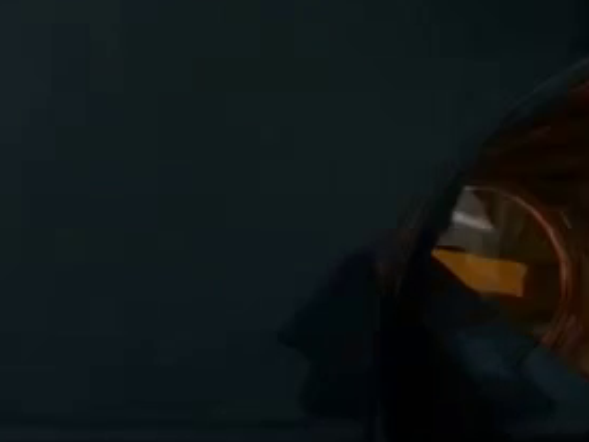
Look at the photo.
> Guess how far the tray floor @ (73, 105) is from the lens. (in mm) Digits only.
272
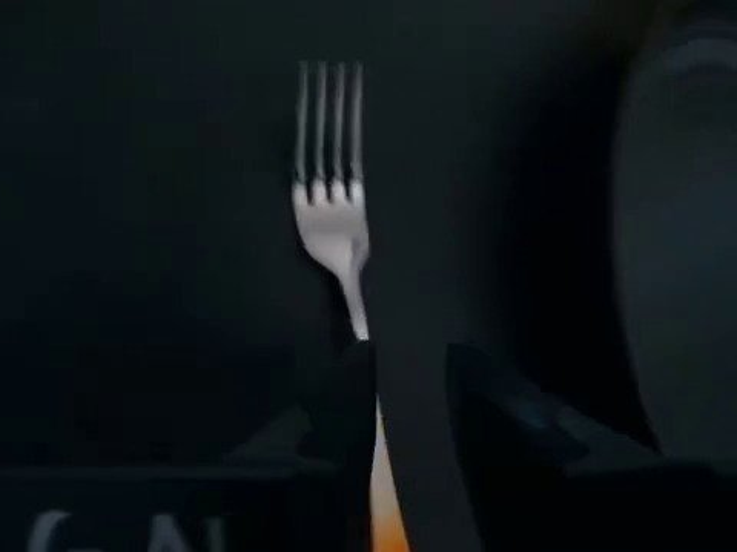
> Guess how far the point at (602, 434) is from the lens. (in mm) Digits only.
66
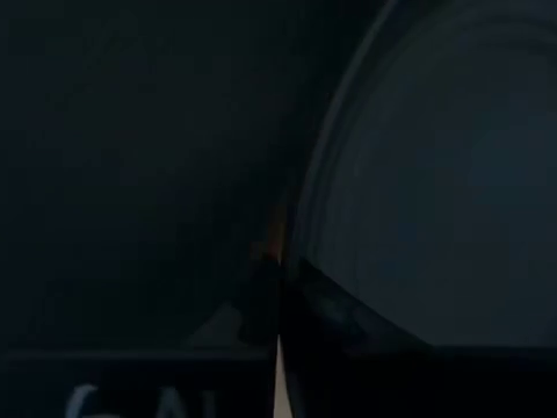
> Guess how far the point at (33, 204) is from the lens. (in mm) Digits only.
176
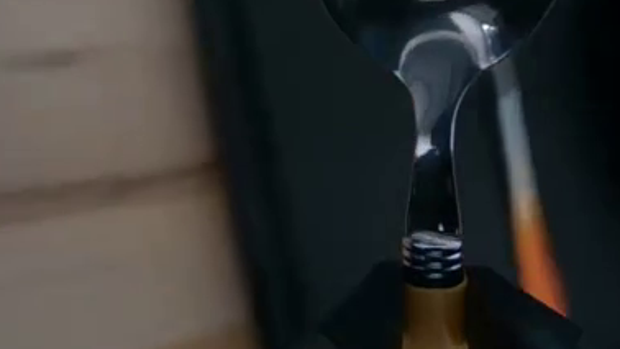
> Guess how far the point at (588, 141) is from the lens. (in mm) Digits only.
229
